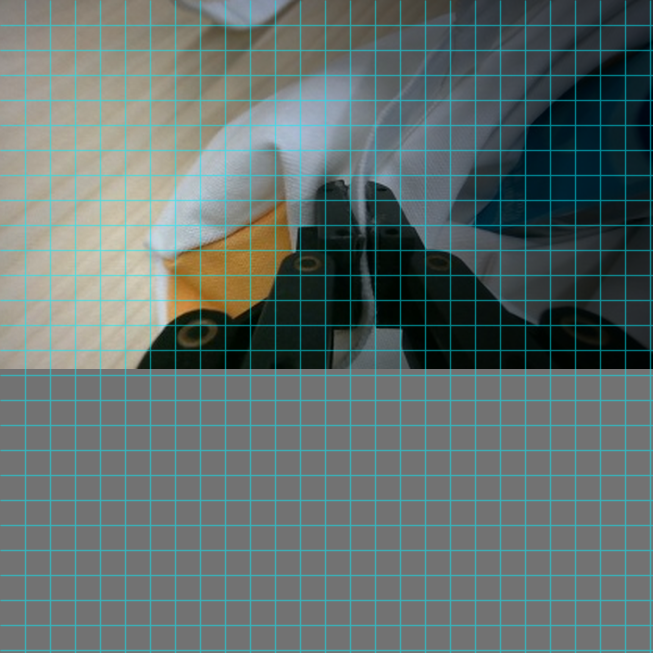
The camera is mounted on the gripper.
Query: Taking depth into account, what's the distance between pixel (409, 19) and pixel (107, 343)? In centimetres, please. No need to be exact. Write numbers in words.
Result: Twenty-three centimetres.
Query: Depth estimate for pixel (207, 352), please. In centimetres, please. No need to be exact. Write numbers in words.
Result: Five centimetres.
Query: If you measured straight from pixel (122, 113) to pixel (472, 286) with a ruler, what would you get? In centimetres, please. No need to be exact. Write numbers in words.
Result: Sixteen centimetres.
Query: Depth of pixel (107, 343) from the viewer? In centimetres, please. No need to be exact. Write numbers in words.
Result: Thirteen centimetres.
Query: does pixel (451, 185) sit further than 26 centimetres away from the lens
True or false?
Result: False.
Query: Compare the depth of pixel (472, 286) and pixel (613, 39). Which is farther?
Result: Pixel (613, 39).
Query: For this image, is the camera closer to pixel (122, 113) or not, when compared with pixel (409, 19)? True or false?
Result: True.
